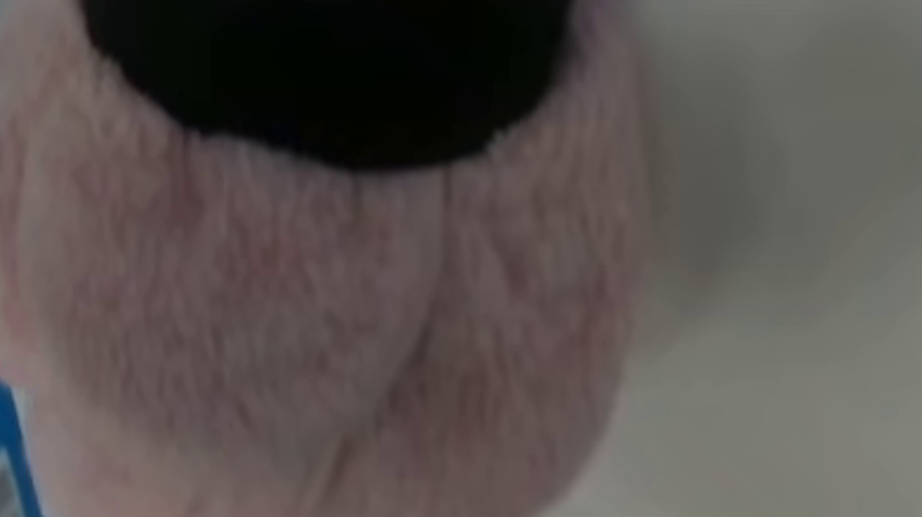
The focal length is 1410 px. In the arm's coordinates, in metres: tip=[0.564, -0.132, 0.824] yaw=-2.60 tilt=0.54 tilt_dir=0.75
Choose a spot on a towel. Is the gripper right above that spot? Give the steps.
Towel: at (325, 297)
Where the gripper would land: (756, 4)
Error right in the picture ~ -0.025 m
Error up in the picture ~ -0.010 m
Picture right, in the arm's axes = (cos(yaw), sin(yaw)) = (cos(-2.60), sin(-2.60)) = (-0.857, -0.516)
Picture up, in the arm's axes = (-sin(yaw), cos(yaw)) = (0.516, -0.857)
Move = error right * picture right + error up * picture up = -0.025 * (-0.857, -0.516) + (-0.010) * (0.516, -0.857) = (0.016, 0.021) m
Target = tip + move = (0.564, -0.132) + (0.016, 0.021) = (0.580, -0.111) m
Distance to move = sqrt(0.016**2 + 0.021**2) = 0.026 m
Lined up (within 0.02 m)? 0.026 >= 0.02, so no
